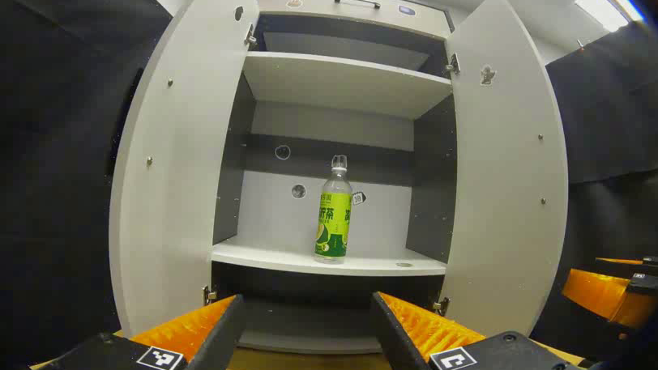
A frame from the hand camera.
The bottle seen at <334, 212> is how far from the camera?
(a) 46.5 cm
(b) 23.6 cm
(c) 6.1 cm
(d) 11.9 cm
(a) 46.5 cm
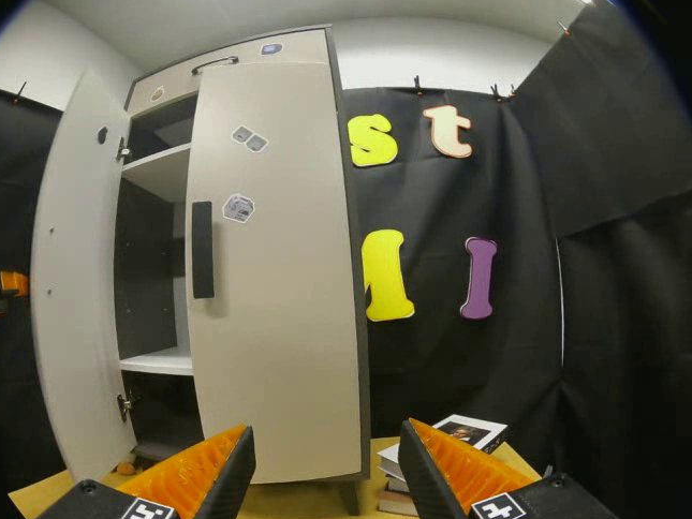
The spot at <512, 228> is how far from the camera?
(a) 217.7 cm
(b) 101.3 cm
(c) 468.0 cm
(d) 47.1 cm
(b) 101.3 cm
